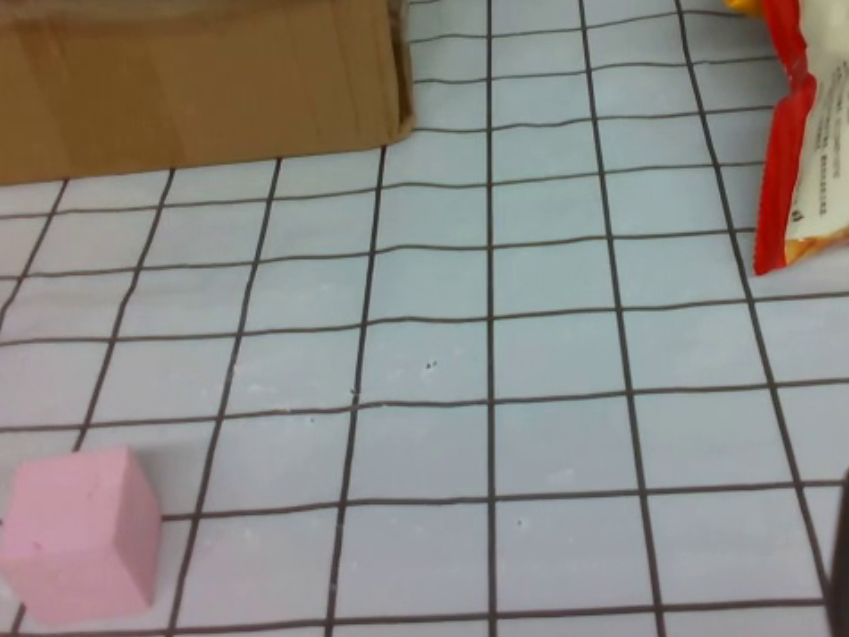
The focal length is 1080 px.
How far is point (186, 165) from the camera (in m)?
0.493
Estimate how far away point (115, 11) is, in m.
0.426
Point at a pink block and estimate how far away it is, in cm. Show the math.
Pixel: (77, 555)
Edge pixels: (68, 456), (87, 619)
Apparent size = √((87 − 68)² + (619 − 456)²) = 164 px
True size ≈ 5.1 cm
Depth = focal length × true size / apparent size = 1080 × 5.1 / 164 = 33.6 cm
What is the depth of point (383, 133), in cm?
48.9
